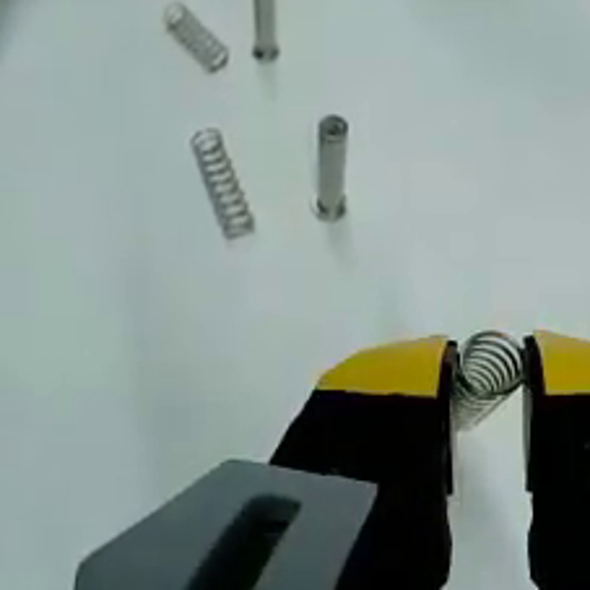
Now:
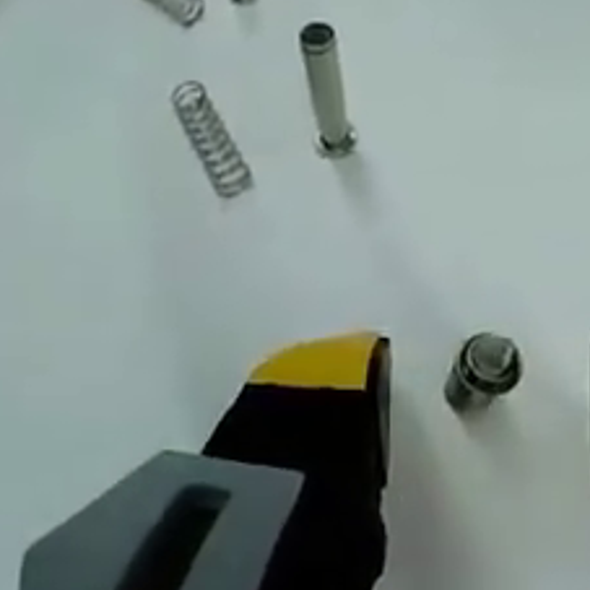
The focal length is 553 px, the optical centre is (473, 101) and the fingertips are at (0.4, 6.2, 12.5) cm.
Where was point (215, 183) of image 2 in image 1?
[223, 224]
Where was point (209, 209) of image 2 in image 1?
[212, 246]
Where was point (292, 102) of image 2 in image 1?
[296, 163]
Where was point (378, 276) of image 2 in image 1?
[355, 328]
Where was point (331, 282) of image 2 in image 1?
[311, 326]
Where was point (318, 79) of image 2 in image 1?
[326, 160]
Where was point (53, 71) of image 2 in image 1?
[80, 84]
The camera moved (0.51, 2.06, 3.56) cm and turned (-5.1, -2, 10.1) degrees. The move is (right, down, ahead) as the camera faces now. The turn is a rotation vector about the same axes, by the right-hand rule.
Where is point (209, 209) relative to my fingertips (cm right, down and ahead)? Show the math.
Same point in image 1: (212, 246)
Lens distortion: noticeable, but triangulation still works here
Corrected for the turn = (212, 246) rotated by (5.1, 2, -10.1) degrees = (265, 233)
Parallax in x = 265 − 209 = 56 px
Pixels from centre = 265 − 473 = -208 px
Depth = (focal length × move right − pixels from centre × move ahead) / parallax = (553 × 0.51 − (-208) × 3.56) / 56 = (282.03 − (-740.48)) / 56 = 1022.51 / 56 = 18.3 cm
Right of the camera ≈ -9.7 cm
Down from the camera ≈ 3.9 cm
From the fingertips = (right, down, depth) − fingertips = (-9.7, 3.9, 18.3) − (0.4, 6.2, 12.5) = (-10.1, -2.3, 5.8) cm
Between the fingers? no
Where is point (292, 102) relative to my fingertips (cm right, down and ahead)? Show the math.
Same point in image 1: (296, 163)
Lens distortion: too large to triangulate
Depth by eye ≈ 22.3 cm
Right of the camera ≈ -7.6 cm
Down from the camera ≈ 0.0 cm
From the fingertips = (right, down, depth) − fingertips = (-7.6, 0.0, 22.3) − (0.4, 6.2, 12.5) = (-8.0, -6.2, 9.8) cm
Between the fingers? no
